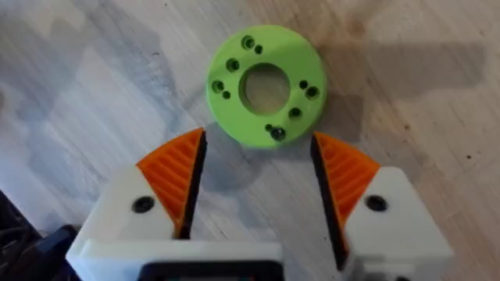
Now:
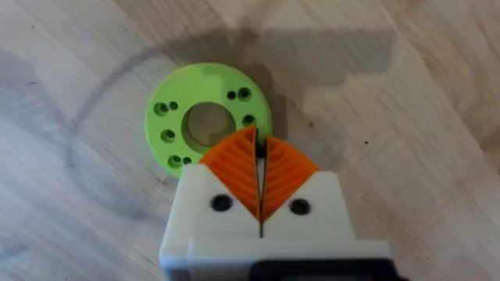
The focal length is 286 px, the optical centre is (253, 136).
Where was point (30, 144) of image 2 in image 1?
[144, 105]
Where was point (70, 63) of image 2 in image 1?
[189, 39]
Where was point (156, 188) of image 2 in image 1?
[241, 165]
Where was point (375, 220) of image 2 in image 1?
[464, 246]
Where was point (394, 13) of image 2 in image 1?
out of view
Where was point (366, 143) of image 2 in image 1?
[469, 157]
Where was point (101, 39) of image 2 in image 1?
[219, 20]
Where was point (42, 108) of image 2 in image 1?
[159, 76]
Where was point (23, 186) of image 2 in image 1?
[131, 142]
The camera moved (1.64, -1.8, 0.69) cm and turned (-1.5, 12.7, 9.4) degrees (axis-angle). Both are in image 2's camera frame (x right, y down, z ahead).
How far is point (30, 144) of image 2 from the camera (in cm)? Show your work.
Same point in image 1: (144, 105)
Lens distortion: small
With the camera's turn undone = (144, 105) rotated by (1.5, -12.7, -9.4) degrees = (58, 119)
Disparity in x = 58 - 30 = 28 px
Pixels from centre = 58 - 253 = -195 px
Depth = (focal length * move right - pixels from centre * move ahead) / disparity = (286 * 1.64 - (-195) * 0.69) / 28 = (469.04 - (-134.55)) / 28 = 603.59 / 28 = 21.6 cm
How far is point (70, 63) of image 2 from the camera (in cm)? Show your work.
Same point in image 1: (189, 39)
Lens distortion: small
With the camera's turn undone = (189, 39) rotated by (1.5, -12.7, -9.4) degrees = (99, 40)
Disparity in x = 99 - 70 = 29 px
Pixels from centre = 99 - 253 = -154 px
Depth = (focal length * move right - pixels from centre * move ahead) / disparity = (286 * 1.64 - (-154) * 0.69) / 29 = (469.04 - (-106.26)) / 29 = 575.3 / 29 = 19.8 cm
